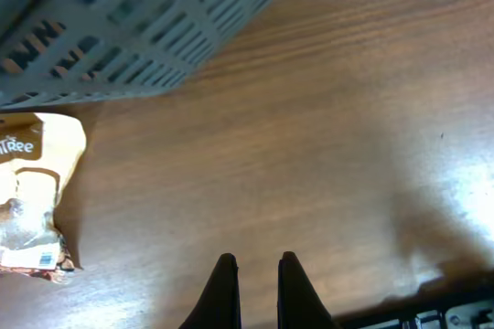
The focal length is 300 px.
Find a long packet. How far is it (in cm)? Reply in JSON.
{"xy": [31, 142], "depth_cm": 31.2}
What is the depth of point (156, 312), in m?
0.376
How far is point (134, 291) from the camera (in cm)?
37.3
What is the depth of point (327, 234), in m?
0.357
